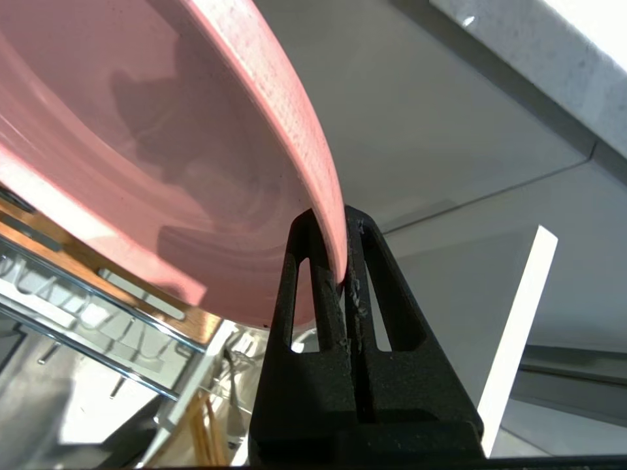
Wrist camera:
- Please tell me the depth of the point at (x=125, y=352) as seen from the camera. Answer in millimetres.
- 373 millimetres
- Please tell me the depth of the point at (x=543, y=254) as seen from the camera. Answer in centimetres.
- 28.0 centimetres
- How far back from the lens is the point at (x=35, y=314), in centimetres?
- 37.5 centimetres
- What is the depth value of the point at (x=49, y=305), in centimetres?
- 37.5 centimetres
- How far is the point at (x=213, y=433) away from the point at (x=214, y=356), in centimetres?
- 7.0 centimetres
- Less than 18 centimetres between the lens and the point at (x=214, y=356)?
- No
